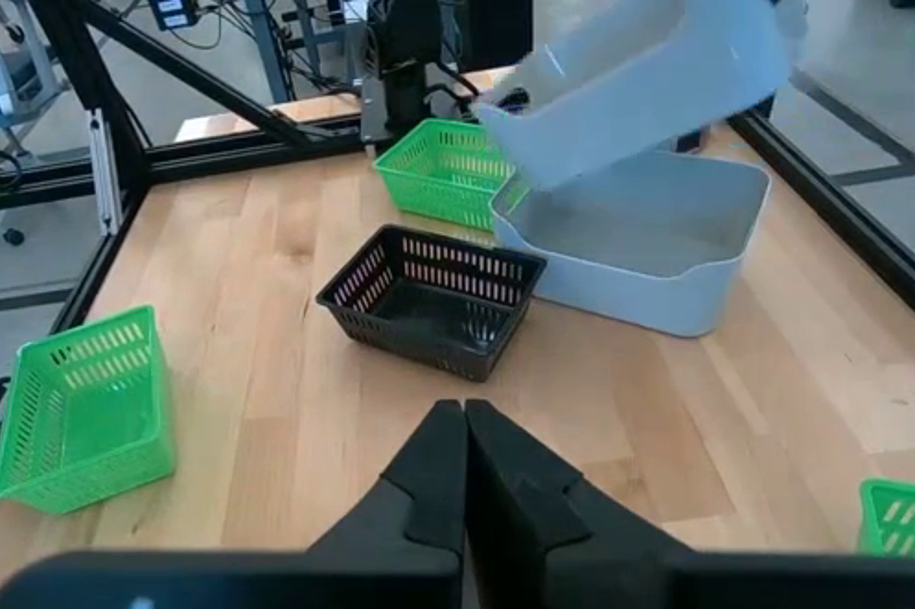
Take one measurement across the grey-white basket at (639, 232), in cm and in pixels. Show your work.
Actual size: about 21.4 cm
Opposite edges: (500, 191), (742, 258)
Size in pixels = sqrt((742 - 500)^2 + (258 - 191)^2) = 251 px
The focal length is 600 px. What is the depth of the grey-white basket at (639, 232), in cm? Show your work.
Distance from the camera = focal length * actual size / size in pixels = 600 * 21.4 / 251 = 51.2 cm
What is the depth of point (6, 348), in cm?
184.5
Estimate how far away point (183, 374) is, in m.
0.518
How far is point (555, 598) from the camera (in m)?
0.058
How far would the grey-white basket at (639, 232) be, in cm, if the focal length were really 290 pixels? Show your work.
Distance from the camera = focal length * actual size / size in pixels = 290 * 21.4 / 251 = 24.7 cm
